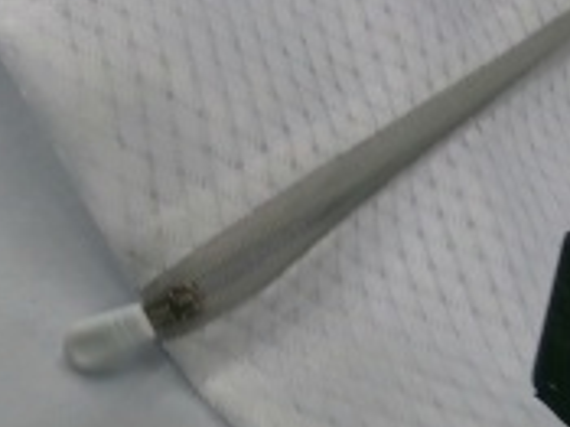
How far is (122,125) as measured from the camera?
0.464 ft

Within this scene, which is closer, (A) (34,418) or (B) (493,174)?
(A) (34,418)

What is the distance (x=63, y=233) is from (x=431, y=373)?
0.281ft

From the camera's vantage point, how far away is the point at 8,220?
0.152 meters

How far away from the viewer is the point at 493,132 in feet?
0.643

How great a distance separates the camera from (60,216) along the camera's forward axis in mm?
155

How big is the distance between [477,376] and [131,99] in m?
0.093

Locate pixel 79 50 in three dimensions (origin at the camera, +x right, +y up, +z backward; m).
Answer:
(-0.041, 0.032, -0.138)

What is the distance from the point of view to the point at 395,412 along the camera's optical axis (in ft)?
0.485

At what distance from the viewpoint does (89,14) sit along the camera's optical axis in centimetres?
14.1

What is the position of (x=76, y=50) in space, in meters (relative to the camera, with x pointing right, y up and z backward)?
(-0.041, 0.032, -0.138)

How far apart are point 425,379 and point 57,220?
0.087 metres

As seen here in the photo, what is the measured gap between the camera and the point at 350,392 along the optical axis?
0.485ft

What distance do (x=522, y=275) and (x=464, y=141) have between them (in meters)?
0.038

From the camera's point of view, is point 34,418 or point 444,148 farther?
point 444,148

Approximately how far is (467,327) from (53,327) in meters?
0.091

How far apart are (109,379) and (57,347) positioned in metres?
0.013

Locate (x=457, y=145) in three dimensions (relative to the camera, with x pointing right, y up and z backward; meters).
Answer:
(0.042, 0.017, -0.190)

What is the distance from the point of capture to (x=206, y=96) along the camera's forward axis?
152 mm

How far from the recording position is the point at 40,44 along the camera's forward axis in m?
0.135
